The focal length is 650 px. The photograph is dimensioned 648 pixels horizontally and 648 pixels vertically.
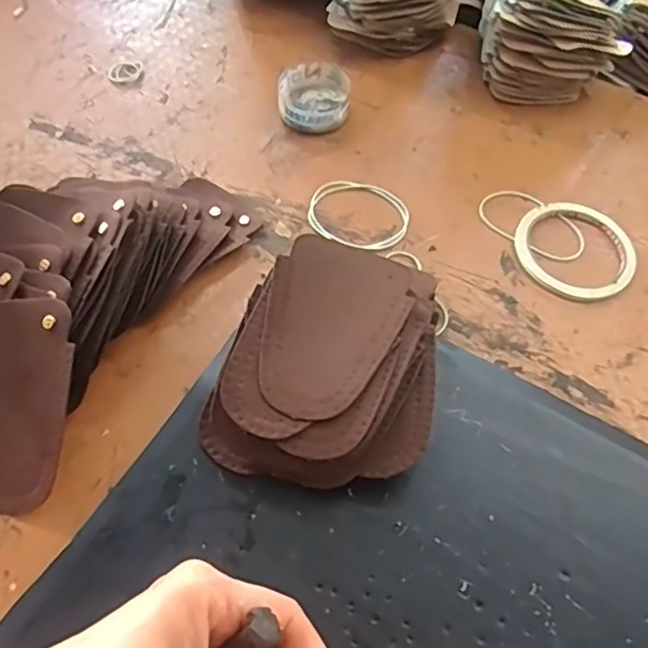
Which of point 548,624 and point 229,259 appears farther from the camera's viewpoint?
point 229,259

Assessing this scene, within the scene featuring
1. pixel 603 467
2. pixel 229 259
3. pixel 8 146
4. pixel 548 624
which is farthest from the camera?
pixel 8 146

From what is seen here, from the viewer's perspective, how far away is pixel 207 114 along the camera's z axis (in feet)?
1.935

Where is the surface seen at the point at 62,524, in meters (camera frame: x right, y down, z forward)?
(-0.159, 0.121, 0.391)

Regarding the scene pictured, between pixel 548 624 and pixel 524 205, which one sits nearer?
pixel 548 624

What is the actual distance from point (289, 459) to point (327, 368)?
0.058m

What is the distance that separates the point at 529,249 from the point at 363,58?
0.272 metres

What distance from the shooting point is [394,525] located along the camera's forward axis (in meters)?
0.378

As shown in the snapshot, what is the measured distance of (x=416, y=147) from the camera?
1.896 ft

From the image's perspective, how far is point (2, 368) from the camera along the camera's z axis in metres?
0.389

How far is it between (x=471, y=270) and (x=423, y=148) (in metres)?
0.137

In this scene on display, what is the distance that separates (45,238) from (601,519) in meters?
0.397

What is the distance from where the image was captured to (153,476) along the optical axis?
1.272 ft

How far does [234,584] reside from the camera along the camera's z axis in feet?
0.894

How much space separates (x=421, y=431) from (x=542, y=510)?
0.285 feet

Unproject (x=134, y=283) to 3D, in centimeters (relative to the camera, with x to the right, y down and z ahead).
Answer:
(-12.8, -2.7, 43.6)

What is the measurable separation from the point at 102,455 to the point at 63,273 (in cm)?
12.1

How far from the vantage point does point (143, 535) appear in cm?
36.9

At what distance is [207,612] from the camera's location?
0.861ft

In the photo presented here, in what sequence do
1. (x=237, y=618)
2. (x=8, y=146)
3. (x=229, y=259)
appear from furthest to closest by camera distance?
(x=8, y=146), (x=229, y=259), (x=237, y=618)

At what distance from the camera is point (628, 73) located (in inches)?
25.37

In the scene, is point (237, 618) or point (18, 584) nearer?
point (237, 618)

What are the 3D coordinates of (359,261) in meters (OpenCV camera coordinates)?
(0.023, -0.042, 0.427)
